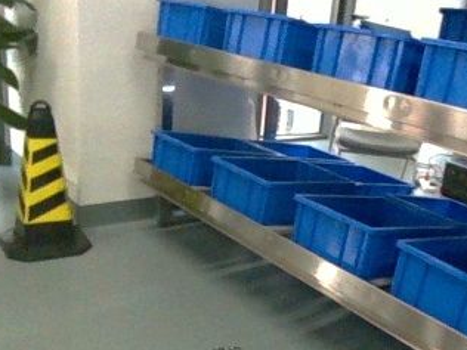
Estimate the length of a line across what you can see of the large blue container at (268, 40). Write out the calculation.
True size ≈ 15.2 cm
Opposite edges: (264, 60), (274, 14)
Size in pixels = √((274 − 264)² + (60 − 14)²) = 47 px
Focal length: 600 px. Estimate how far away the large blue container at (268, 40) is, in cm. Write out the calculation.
Distance = focal length × true size ÷ size in pixels = 600 × 15.2 ÷ 47 = 194.0 cm
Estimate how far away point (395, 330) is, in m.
1.694
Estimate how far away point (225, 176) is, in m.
2.292
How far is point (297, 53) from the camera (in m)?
1.947
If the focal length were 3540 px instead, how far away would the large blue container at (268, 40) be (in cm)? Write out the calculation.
Distance = focal length × true size ÷ size in pixels = 3540 × 15.2 ÷ 47 = 1144.9 cm
